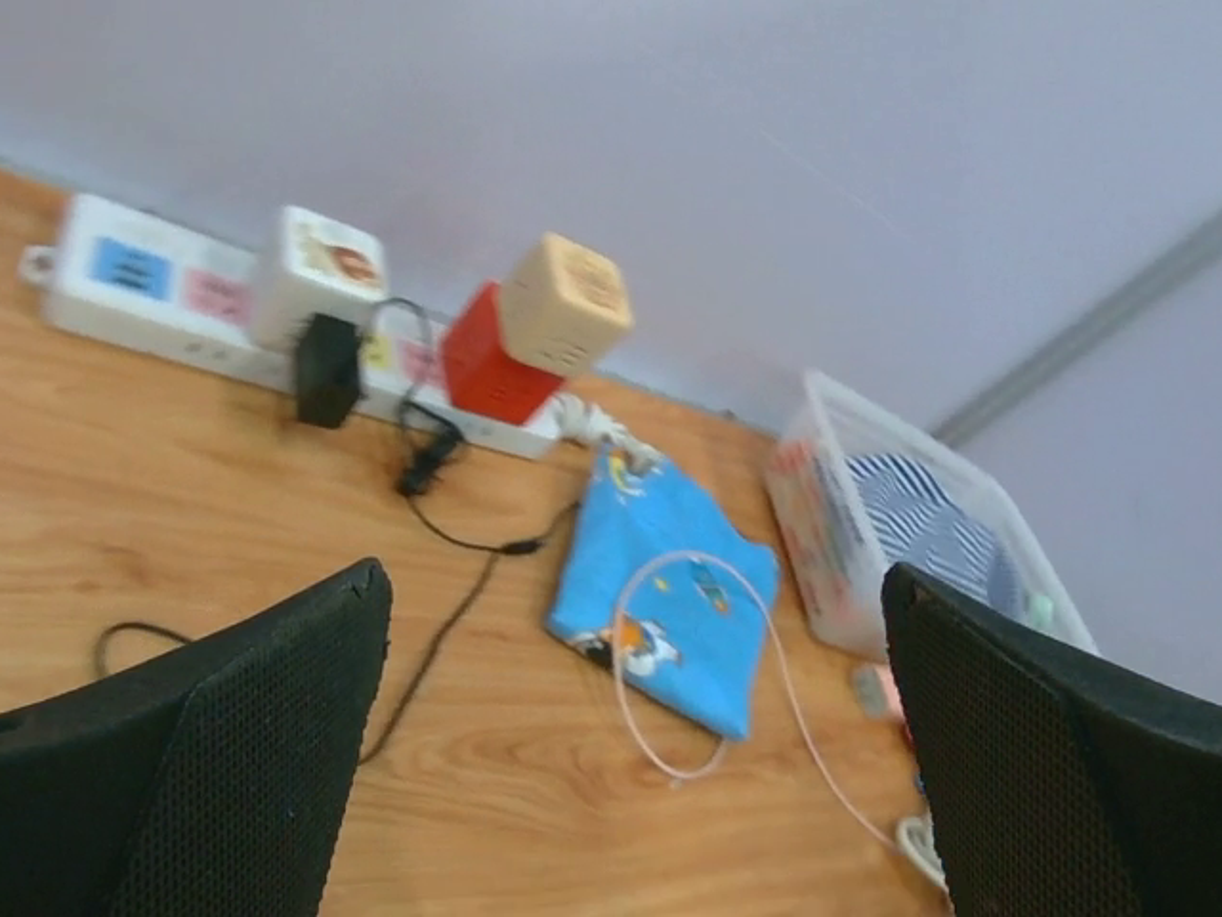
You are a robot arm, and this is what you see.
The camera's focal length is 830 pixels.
Query: I'm about to grab the black plug seen at (331, 342). How wide is it? Report lengths in inches. Tell me briefly.
Result: The black plug seen at (331, 342): about 1.4 in.
Query: Length of the black plug seen at (331, 342) (longest side)? Report lengths in inches. Tell me briefly.
Result: around 2.3 in
